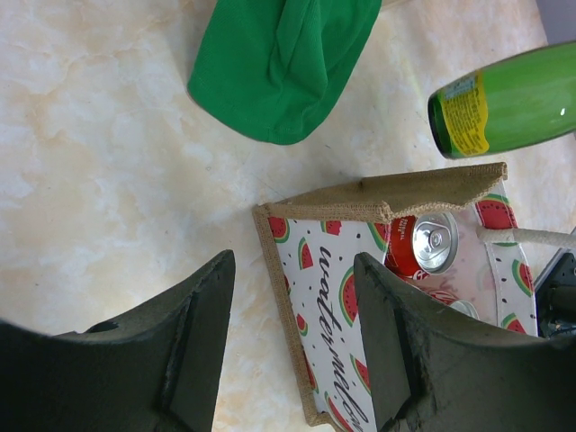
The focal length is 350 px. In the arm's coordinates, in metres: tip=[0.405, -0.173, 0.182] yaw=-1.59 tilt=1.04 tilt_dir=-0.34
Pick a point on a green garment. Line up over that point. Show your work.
Green garment: pixel (276, 60)
Where the gripper would land: (206, 255)
Error right in the picture ≈ 0.045 m
Error up in the picture ≈ 0.160 m
Picture right, in the arm's axes = (cos(yaw), sin(yaw)) = (cos(-1.59), sin(-1.59)) = (-0.019, -1.000)
Picture up, in the arm's axes = (-sin(yaw), cos(yaw)) = (1.000, -0.019)
Move = error right · picture right + error up · picture up = 0.045 · (-0.019, -1.000) + 0.160 · (1.000, -0.019) = (0.159, -0.048) m
Target = tip + move = (0.405, -0.173) + (0.159, -0.048) = (0.564, -0.221) m
Distance to move = √(0.159² + (-0.048)²) = 0.166 m
Lined up before moving (within 0.02 m)? 0.166 ≥ 0.02, so no
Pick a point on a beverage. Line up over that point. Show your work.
Beverage: pixel (423, 247)
Where the gripper would land: (206, 255)
Error right in the picture ≈ 0.138 m
Error up in the picture ≈ 0.005 m
Picture right, in the arm's axes = (cos(yaw), sin(yaw)) = (cos(-1.59), sin(-1.59)) = (-0.019, -1.000)
Picture up, in the arm's axes = (-sin(yaw), cos(yaw)) = (1.000, -0.019)
Move = error right · picture right + error up · picture up = 0.138 · (-0.019, -1.000) + 0.005 · (1.000, -0.019) = (0.002, -0.138) m
Target = tip + move = (0.405, -0.173) + (0.002, -0.138) = (0.407, -0.311) m
Distance to move = √(0.002² + (-0.138)²) = 0.138 m
Lined up before moving (within 0.02 m)? 0.138 ≥ 0.02, so no
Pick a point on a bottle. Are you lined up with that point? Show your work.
Bottle: pixel (513, 103)
Where the gripper would land: (206, 255)
Error right in the picture ≈ 0.173 m
Error up in the picture ≈ 0.103 m
Picture right, in the arm's axes = (cos(yaw), sin(yaw)) = (cos(-1.59), sin(-1.59)) = (-0.019, -1.000)
Picture up, in the arm's axes = (-sin(yaw), cos(yaw)) = (1.000, -0.019)
Move = error right · picture right + error up · picture up = 0.173 · (-0.019, -1.000) + 0.103 · (1.000, -0.019) = (0.100, -0.175) m
Target = tip + move = (0.405, -0.173) + (0.100, -0.175) = (0.505, -0.348) m
Distance to move = √(0.100² + (-0.175)²) = 0.202 m
Lined up (within 0.02 m)? 0.202 ≥ 0.02, so no
